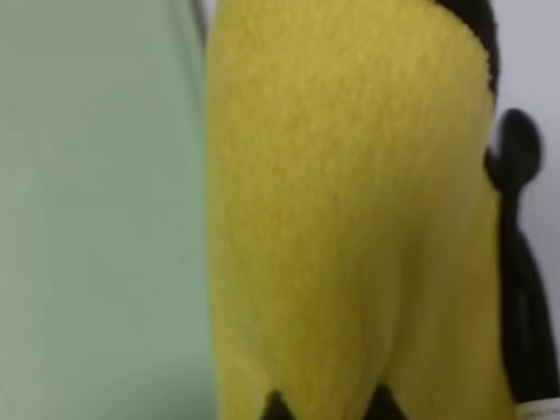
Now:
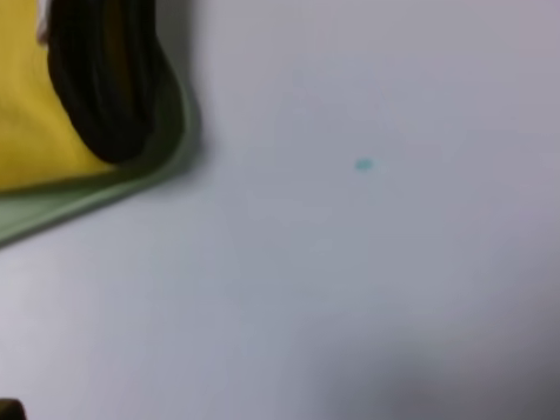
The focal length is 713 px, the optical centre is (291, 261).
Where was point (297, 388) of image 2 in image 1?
out of view
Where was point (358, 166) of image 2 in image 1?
out of view
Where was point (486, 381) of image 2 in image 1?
out of view
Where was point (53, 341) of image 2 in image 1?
out of view
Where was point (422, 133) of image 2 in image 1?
out of view
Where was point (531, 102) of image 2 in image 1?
out of view
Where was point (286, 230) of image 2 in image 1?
out of view
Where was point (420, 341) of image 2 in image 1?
out of view
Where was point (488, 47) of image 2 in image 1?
out of view
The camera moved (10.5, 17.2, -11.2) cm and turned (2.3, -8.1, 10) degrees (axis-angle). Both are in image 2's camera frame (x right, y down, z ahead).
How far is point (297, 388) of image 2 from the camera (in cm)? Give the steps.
Same point in image 1: out of view, so can't triangulate
Estimated depth ≈ 34.9 cm
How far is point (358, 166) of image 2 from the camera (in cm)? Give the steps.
Same point in image 1: out of view, so can't triangulate
Estimated depth ≈ 35.7 cm
